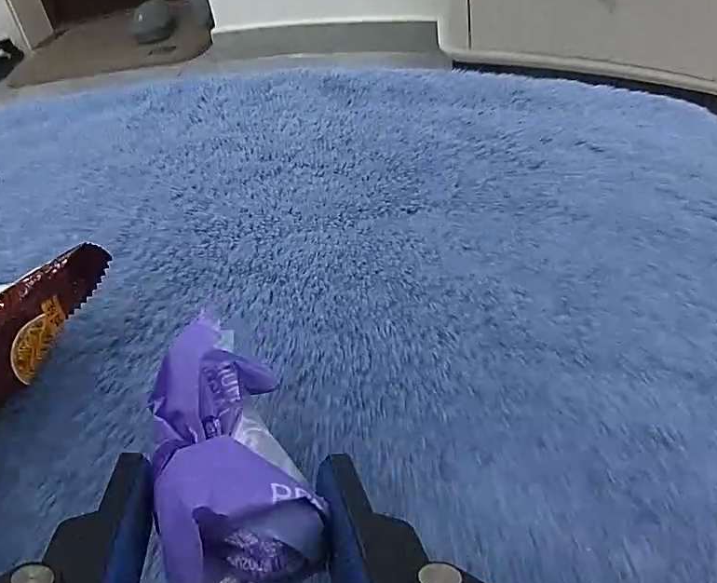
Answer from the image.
The camera is separated from the surface at 74,68 by 1631 mm.
The camera is separated from the surface at 439,88 by 275 mm.
The camera is separated from the surface at 519,395 by 158 mm.
